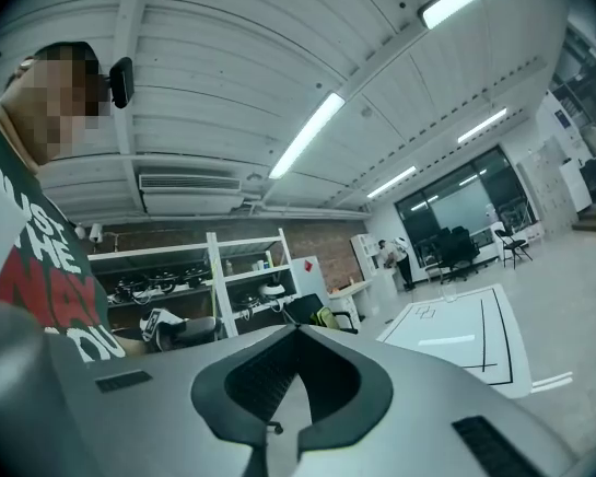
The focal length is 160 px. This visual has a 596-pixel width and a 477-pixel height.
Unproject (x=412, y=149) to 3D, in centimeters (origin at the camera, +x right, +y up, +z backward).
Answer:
(214.1, 168.9, -251.3)

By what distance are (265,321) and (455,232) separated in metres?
4.660

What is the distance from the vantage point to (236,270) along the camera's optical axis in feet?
8.361

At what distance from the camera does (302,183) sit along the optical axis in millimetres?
3151

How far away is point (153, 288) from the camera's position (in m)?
1.339

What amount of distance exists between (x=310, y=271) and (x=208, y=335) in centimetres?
240.6

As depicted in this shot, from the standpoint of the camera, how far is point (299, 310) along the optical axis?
200.3 centimetres

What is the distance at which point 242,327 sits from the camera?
2211mm

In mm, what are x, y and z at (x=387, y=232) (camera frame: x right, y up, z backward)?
(2901, 204, -4952)

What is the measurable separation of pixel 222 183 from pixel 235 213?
0.715 m

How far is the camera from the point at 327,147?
2.346 metres

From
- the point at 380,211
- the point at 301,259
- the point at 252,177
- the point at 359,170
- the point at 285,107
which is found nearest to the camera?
the point at 285,107

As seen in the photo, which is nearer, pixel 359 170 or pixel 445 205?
pixel 359 170

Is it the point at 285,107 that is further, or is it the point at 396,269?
the point at 396,269

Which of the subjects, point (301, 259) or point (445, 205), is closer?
point (301, 259)

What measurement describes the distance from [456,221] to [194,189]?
236.89 inches

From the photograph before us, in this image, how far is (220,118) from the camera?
1432 millimetres

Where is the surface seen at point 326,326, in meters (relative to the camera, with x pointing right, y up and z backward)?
(0.323, -1.010, -1.742)

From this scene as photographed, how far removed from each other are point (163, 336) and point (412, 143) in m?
3.847

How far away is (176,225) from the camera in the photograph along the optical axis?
7.457 ft

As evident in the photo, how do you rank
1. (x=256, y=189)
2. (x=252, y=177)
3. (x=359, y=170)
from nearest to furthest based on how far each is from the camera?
(x=252, y=177), (x=256, y=189), (x=359, y=170)

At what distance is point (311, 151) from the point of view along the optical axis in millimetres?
2362

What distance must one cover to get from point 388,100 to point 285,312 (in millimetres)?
3397
